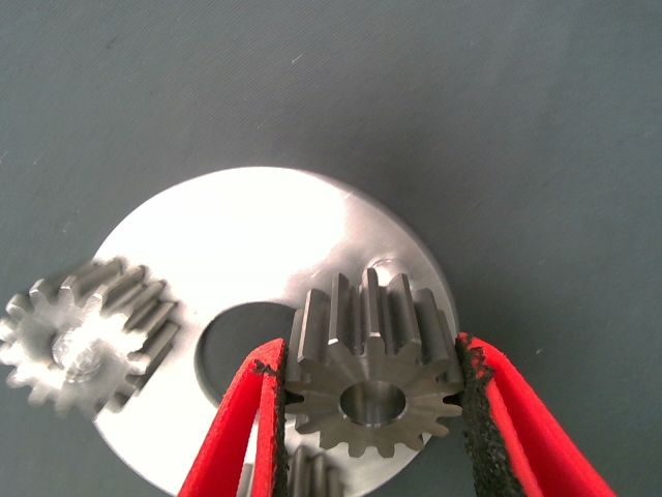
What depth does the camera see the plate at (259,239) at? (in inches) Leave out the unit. 5.2
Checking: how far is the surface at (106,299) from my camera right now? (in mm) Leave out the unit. 115
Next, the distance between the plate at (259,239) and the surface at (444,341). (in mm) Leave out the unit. 71
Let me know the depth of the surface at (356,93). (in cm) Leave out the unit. 13.3
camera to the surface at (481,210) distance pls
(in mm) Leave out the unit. 143
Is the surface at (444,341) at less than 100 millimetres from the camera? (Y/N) Y
